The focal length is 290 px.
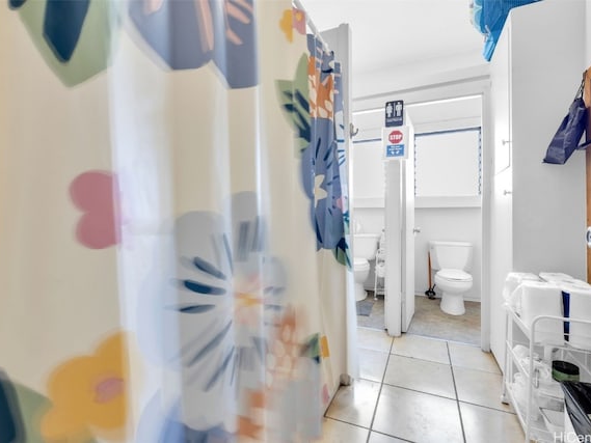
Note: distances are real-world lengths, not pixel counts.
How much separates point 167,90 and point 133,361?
53 centimetres

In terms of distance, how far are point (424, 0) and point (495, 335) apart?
7.61 feet

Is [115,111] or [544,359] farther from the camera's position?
[544,359]

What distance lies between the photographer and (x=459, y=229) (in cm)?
308

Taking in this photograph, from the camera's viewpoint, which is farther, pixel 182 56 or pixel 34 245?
pixel 182 56

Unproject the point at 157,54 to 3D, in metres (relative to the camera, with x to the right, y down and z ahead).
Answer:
(-0.27, -0.33, 0.58)

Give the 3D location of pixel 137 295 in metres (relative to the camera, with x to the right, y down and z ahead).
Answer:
(-0.30, 0.14, 0.55)

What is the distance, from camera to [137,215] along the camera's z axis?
0.55 meters

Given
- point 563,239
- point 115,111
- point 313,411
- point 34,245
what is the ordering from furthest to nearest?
1. point 563,239
2. point 313,411
3. point 115,111
4. point 34,245

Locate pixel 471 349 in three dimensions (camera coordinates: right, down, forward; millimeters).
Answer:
(1238, 898, 1965)

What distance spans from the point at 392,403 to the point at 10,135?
1.71m

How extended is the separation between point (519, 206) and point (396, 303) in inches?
43.2

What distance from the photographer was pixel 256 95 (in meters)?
0.77

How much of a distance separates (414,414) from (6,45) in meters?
1.78

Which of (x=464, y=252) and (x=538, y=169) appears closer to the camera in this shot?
(x=538, y=169)

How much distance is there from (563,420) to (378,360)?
3.06ft

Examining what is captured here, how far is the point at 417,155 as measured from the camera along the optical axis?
3395 millimetres

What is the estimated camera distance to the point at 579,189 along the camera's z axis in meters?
1.36

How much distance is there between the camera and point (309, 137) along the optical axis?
1.03 metres

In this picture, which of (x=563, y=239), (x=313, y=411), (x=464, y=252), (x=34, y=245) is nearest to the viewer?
(x=34, y=245)

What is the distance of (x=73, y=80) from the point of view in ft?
1.48

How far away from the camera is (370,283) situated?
11.3 feet

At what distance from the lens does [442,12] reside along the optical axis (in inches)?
82.4
